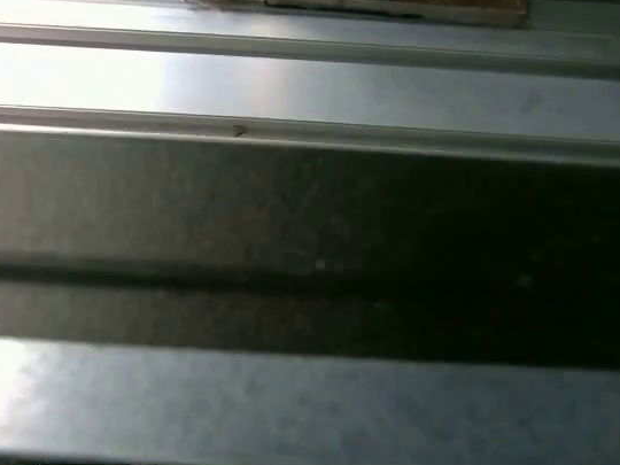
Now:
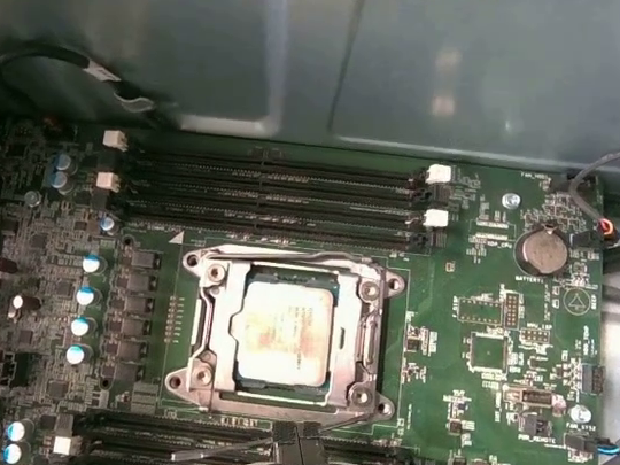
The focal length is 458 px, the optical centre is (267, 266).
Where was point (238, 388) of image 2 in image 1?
out of view
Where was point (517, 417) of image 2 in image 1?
out of view
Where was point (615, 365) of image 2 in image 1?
out of view
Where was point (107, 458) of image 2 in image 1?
out of view
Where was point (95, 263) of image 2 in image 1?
out of view
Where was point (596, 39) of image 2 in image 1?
out of view
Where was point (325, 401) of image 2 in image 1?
out of view
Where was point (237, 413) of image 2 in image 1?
out of view
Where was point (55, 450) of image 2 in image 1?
out of view
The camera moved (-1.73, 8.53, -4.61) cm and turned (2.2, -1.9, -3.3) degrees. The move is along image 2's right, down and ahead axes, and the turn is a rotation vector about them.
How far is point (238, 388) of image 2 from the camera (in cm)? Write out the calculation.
Same point in image 1: out of view, so can't triangulate
Estimated depth ≈ 20.1 cm
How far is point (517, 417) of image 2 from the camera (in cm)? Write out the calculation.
Same point in image 1: out of view, so can't triangulate
Estimated depth ≈ 20.1 cm
